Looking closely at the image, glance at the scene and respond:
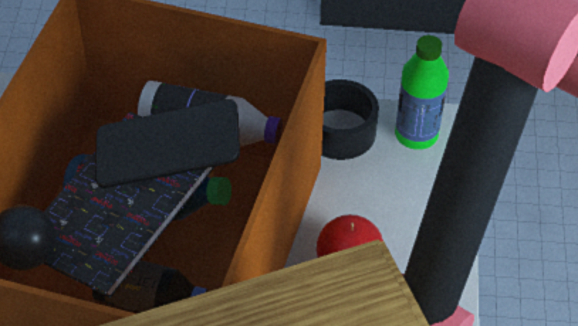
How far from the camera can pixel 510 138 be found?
1.054 metres

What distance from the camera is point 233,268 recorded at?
111.7cm

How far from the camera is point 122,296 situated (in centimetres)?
130.7

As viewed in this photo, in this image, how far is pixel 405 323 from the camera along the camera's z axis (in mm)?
963

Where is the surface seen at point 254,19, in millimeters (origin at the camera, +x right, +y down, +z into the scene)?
(-75, -318, 2674)

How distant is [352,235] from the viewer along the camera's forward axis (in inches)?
52.28

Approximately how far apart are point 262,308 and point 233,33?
45.5 centimetres

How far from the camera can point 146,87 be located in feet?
4.443

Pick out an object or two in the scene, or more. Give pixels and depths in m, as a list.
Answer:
- phone (168, 143): 1.264 m
- ball (22, 237): 1.177 m

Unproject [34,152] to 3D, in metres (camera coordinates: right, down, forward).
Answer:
(-0.286, -0.012, 1.357)

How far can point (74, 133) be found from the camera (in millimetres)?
1466

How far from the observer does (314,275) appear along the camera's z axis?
0.992 metres
